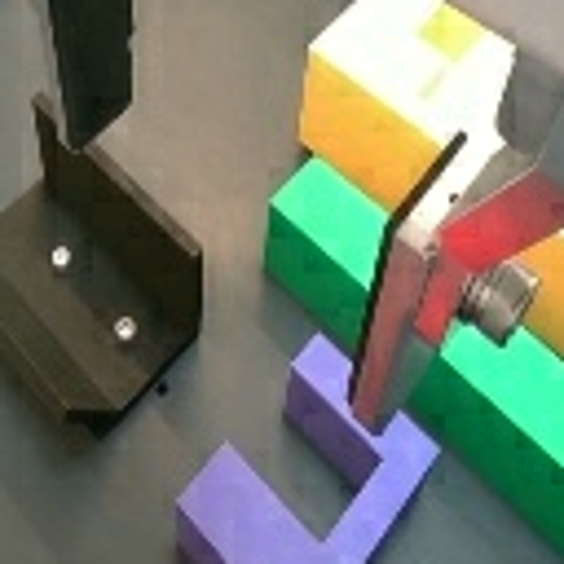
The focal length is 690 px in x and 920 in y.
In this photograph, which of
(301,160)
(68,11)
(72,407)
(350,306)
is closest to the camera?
(68,11)

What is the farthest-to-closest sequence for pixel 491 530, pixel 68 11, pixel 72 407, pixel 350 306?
pixel 350 306
pixel 491 530
pixel 72 407
pixel 68 11

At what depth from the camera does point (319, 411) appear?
12.31 inches

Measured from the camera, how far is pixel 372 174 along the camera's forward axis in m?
0.396

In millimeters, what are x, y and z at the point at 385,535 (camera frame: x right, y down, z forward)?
(43, 79, 286)

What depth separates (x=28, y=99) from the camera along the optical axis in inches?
16.67

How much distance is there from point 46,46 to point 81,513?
0.596ft

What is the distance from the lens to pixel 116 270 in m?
0.359

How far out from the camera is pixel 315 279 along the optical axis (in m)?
0.353

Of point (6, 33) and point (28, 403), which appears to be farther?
point (6, 33)

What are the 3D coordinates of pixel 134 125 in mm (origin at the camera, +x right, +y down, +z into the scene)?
(-90, -71, 421)

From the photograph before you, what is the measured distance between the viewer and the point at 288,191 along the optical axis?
35.5cm

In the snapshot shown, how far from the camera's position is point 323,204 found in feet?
1.159

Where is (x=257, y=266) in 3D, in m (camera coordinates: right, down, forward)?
(-0.014, -0.006, 0.377)

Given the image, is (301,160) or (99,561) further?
(301,160)

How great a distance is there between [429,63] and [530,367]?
13.9 centimetres

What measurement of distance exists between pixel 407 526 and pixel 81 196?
206mm

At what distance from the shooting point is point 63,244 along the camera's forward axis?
1.194 ft

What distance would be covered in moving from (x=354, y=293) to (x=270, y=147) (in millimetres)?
116

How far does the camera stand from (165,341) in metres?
0.340

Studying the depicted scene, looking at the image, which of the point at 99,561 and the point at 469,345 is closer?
the point at 99,561

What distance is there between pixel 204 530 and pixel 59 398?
0.245ft

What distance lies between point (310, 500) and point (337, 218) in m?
0.106
